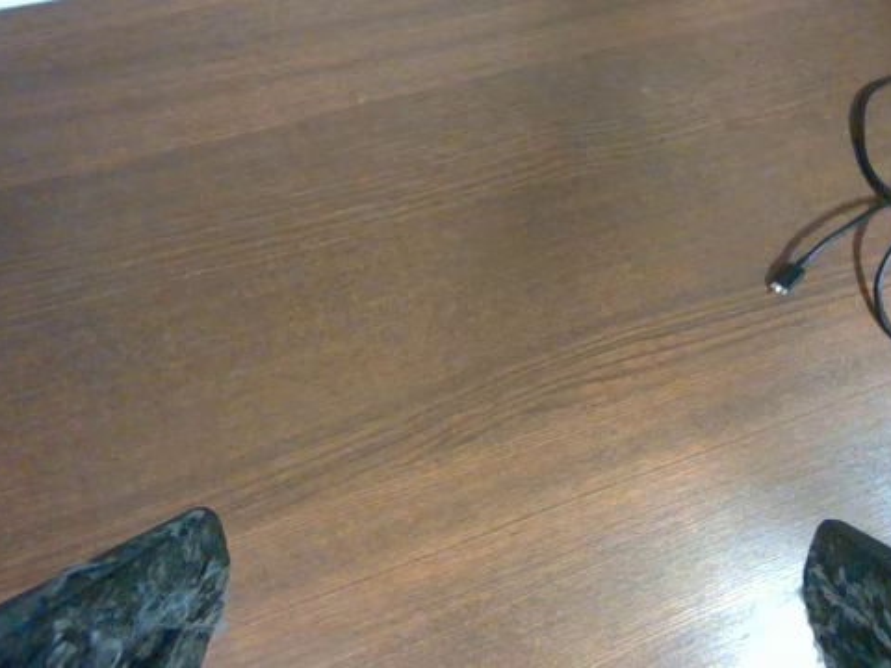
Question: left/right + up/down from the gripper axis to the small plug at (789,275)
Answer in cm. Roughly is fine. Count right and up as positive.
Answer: [21, -10]

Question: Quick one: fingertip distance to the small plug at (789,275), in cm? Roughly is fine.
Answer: 45

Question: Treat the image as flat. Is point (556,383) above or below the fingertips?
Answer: above

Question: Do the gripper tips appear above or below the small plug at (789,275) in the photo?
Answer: below

